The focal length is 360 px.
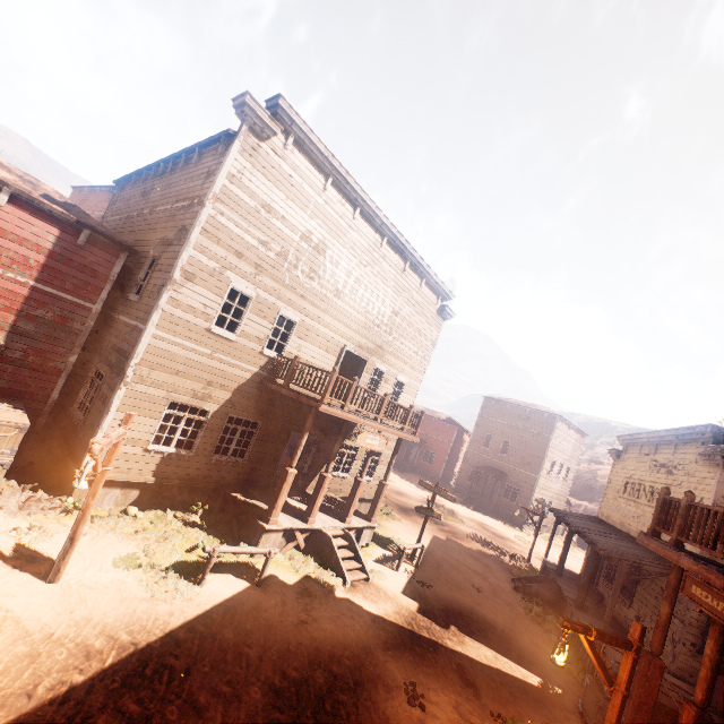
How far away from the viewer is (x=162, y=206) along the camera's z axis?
12617mm

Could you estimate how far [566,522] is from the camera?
17297 millimetres

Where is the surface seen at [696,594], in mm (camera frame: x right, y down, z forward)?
(5414, 3765, 5863)

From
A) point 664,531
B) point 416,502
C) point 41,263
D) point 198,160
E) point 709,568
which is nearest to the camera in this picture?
point 709,568

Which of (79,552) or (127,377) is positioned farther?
(127,377)

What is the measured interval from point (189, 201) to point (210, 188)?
124 centimetres

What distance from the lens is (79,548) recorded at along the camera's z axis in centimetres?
802

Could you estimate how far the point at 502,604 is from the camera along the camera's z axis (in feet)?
46.6

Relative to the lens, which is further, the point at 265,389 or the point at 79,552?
the point at 265,389

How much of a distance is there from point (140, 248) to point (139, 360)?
503cm

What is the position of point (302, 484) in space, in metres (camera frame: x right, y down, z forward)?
(-2.47, 5.11, 15.08)

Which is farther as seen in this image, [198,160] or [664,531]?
[198,160]

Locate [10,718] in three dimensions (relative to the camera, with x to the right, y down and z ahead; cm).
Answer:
(-439, 446, 452)

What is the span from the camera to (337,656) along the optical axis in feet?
25.7

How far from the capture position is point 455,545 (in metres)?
19.8

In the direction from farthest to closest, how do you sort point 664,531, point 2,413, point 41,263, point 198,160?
point 198,160 > point 41,263 > point 2,413 > point 664,531

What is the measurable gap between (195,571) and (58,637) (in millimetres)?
3070

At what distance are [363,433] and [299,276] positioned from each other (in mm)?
5995

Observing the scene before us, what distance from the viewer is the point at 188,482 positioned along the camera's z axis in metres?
11.4

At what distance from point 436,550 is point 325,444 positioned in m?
7.95

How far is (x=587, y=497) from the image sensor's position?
5162cm

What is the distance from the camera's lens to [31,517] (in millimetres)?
8375

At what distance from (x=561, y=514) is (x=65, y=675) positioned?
20620 mm
